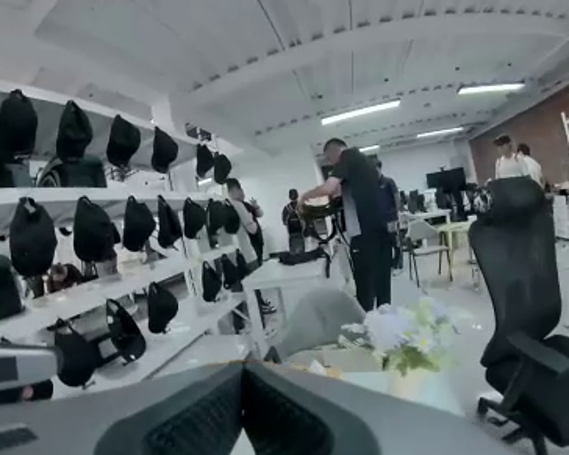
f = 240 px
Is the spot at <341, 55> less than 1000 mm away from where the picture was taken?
No
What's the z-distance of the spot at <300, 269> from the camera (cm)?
188.1 cm.
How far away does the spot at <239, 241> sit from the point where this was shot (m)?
2.153 m from the camera.
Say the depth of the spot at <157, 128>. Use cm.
123.2 cm from the camera.
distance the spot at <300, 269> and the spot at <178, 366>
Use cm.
It's about 132.7 cm.
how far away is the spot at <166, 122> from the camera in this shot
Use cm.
Approximately 215.3 cm.
